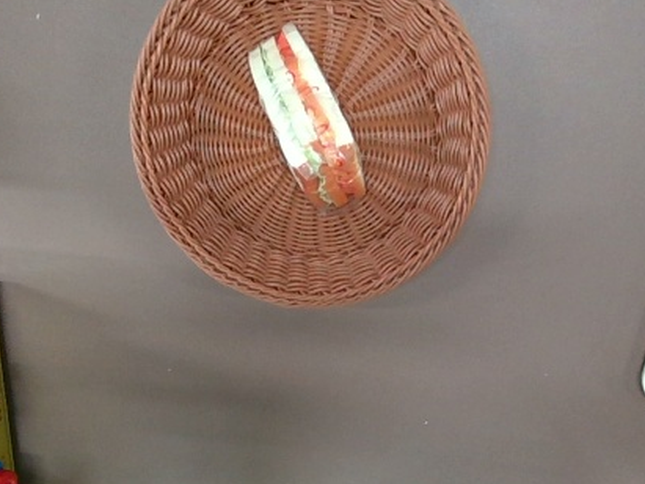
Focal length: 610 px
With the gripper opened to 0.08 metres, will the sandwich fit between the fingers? Yep
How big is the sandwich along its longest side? 0.148 metres
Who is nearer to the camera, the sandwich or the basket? The sandwich
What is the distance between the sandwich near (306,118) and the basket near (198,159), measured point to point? 0.150 metres
